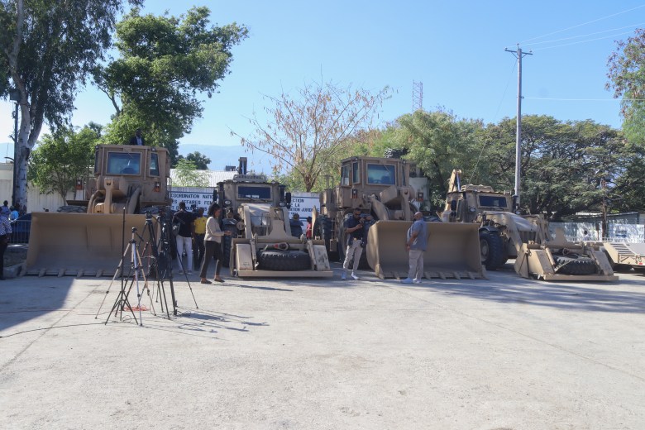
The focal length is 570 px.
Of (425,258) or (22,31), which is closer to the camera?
(425,258)

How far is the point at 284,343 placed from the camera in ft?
21.0

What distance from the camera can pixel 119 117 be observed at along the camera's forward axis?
82.1 feet

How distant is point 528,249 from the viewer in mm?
14031

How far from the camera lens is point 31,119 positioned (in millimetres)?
21828

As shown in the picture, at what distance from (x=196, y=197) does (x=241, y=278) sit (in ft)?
38.4

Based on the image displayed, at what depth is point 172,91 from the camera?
2362 cm

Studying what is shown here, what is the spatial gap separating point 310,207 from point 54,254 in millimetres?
13385

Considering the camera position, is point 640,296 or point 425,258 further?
point 425,258

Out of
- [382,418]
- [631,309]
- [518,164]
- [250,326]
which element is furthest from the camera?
[518,164]

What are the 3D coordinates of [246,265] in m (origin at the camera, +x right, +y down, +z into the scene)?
(-1.59, 1.05, 11.86)

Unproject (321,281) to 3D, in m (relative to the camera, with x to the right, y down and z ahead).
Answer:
(-0.03, 1.42, 12.23)

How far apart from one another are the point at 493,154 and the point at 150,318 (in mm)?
31638

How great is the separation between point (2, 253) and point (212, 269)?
15.8 ft

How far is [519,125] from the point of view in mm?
28250

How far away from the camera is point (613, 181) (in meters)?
34.8

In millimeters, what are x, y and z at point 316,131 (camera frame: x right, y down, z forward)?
(-303, -4057, 27922)

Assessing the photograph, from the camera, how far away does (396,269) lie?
1360cm

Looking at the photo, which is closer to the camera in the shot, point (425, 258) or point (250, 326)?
point (250, 326)

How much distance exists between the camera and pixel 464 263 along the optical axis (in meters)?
14.0

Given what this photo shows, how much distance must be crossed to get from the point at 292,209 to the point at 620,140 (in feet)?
73.7

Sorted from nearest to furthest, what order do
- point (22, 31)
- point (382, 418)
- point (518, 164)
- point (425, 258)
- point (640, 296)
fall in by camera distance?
point (382, 418) → point (640, 296) → point (425, 258) → point (22, 31) → point (518, 164)

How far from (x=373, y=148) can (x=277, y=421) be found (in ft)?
95.9
